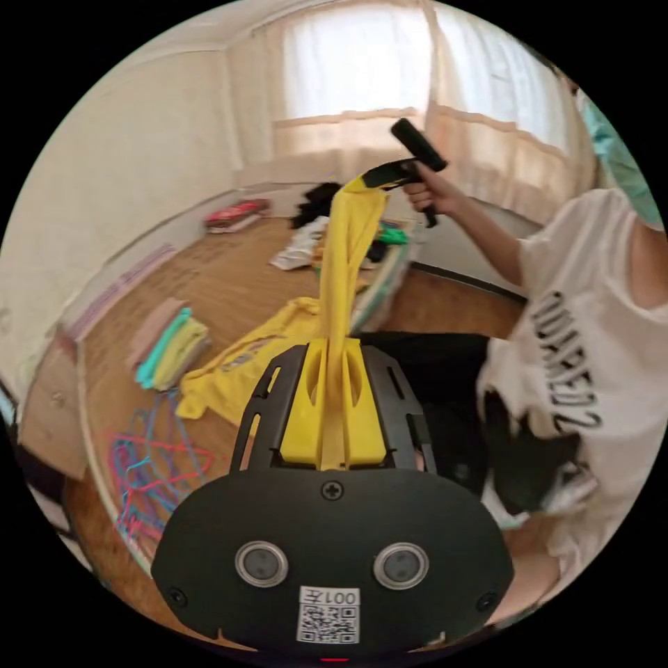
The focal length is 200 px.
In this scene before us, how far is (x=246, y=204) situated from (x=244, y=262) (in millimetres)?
1158

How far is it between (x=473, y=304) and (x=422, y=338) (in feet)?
4.780

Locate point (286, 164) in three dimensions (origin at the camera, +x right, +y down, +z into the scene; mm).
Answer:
(-500, -1707, 1436)

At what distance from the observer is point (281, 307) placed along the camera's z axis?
0.696 metres

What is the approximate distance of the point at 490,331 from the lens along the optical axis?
1241 millimetres

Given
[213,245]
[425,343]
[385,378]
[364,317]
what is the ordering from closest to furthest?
[385,378], [425,343], [364,317], [213,245]

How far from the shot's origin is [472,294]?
5.054 ft

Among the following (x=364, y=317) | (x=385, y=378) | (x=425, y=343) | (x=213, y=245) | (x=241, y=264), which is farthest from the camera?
(x=213, y=245)

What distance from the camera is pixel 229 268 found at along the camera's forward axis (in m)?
1.005

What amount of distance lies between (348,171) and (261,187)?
1079mm

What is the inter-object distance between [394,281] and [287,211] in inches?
59.82

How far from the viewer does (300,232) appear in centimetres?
104.5

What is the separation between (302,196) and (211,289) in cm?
131.2

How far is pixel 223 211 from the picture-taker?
5.149ft

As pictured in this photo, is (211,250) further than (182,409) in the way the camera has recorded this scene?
Yes

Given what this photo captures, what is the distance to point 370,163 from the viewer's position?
1.156m

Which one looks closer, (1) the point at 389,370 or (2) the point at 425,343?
(1) the point at 389,370

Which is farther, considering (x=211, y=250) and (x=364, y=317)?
(x=211, y=250)

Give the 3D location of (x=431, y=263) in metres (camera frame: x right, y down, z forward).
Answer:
(0.929, -0.736, 1.712)

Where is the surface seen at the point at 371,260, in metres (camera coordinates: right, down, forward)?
(0.156, -0.356, 0.848)

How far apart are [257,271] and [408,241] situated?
870mm

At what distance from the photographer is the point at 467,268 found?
5.122ft

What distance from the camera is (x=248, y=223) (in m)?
1.602
